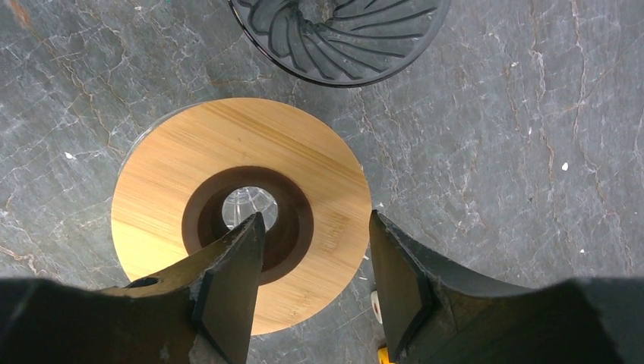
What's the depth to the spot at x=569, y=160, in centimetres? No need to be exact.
Roughly 30 centimetres from the viewpoint.
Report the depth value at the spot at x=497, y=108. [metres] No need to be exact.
Close to 0.27 metres.
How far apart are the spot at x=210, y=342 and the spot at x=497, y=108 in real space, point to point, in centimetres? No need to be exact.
I get 28 centimetres.
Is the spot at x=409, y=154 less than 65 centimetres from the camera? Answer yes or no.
yes
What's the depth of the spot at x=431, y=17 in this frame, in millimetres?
160 millimetres or so.
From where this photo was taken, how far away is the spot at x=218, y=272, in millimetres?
83 millimetres, roughly.
